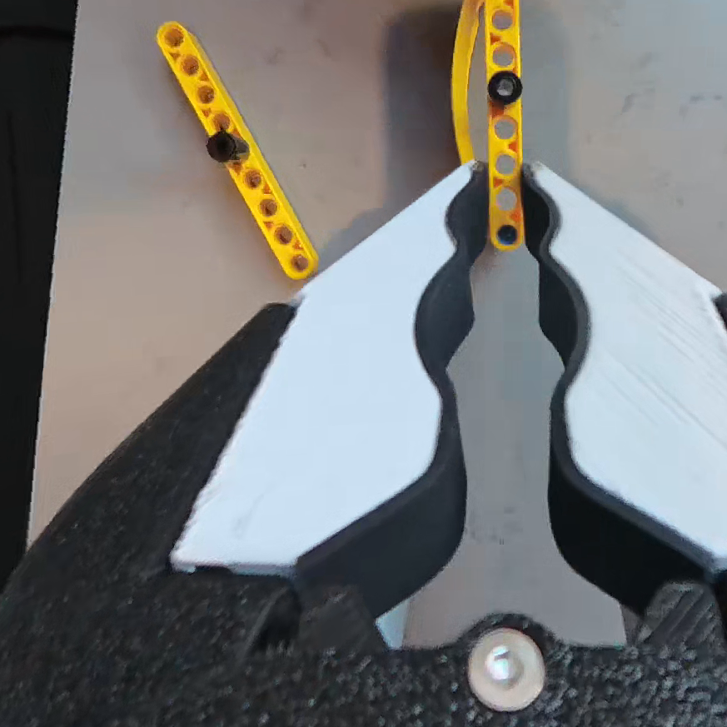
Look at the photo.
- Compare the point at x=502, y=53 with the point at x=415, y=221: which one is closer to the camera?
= point at x=415, y=221
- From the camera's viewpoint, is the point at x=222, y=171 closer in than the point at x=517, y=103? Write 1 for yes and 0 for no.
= 0
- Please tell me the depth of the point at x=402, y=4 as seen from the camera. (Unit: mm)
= 165
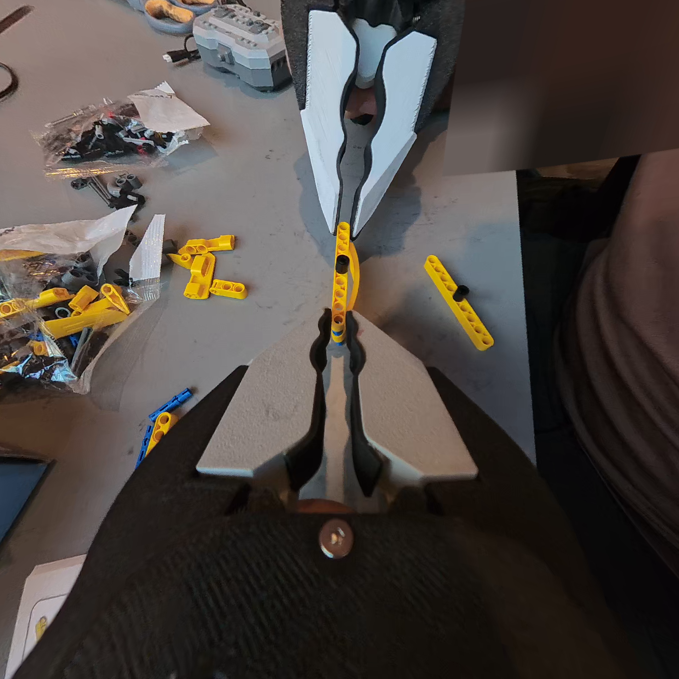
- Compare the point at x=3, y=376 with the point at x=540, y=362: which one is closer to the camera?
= point at x=3, y=376
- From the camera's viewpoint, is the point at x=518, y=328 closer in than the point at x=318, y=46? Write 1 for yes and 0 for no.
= 0
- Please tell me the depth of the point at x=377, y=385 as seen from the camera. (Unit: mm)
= 87
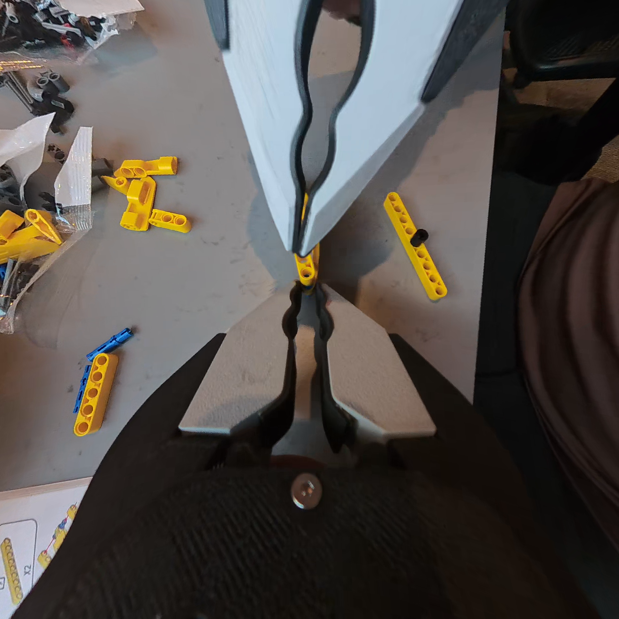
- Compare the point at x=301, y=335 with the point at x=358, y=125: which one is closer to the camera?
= point at x=358, y=125
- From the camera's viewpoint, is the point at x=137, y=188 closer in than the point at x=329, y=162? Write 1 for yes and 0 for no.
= 0
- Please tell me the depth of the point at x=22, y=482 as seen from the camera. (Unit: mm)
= 127
